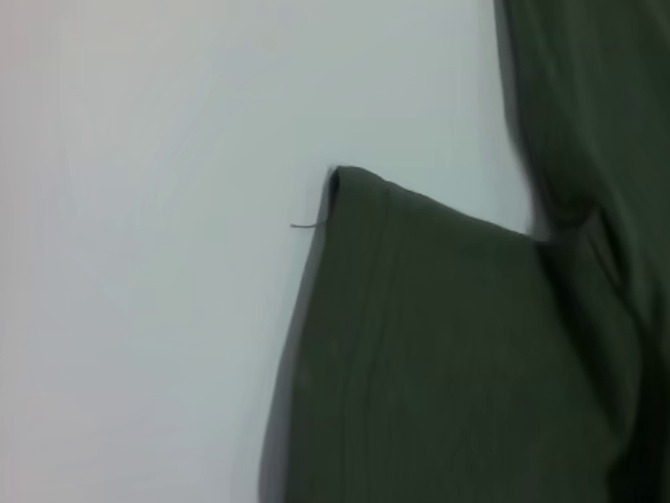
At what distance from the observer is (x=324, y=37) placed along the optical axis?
10.33 inches

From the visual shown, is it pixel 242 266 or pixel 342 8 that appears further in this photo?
pixel 342 8

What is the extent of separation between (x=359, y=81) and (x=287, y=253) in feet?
0.209

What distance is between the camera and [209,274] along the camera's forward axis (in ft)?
0.689

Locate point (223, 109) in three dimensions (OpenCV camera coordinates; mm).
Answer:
(-27, -35, 232)

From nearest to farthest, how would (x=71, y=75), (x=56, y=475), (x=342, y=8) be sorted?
(x=56, y=475) < (x=71, y=75) < (x=342, y=8)

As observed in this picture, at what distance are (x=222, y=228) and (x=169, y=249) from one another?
1.5 centimetres

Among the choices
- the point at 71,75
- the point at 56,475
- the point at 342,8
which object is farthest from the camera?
the point at 342,8

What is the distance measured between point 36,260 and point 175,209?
0.116ft

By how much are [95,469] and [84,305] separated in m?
0.034

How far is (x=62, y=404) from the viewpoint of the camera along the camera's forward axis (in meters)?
0.179

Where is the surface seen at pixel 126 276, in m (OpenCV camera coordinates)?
(-0.044, 0.005, 0.198)

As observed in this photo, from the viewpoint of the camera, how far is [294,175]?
236 millimetres

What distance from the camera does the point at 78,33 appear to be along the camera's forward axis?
0.715 ft

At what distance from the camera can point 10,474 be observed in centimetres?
16.9

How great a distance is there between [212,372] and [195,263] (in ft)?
0.083

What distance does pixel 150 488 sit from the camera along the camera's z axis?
18.2cm

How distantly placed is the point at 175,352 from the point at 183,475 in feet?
0.086

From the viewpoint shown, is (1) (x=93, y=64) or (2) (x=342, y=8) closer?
(1) (x=93, y=64)

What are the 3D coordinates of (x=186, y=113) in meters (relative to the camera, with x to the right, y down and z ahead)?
(-0.035, -0.033, 0.225)

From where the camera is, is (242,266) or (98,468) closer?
(98,468)

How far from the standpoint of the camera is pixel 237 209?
222 millimetres

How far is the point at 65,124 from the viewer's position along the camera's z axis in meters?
0.206
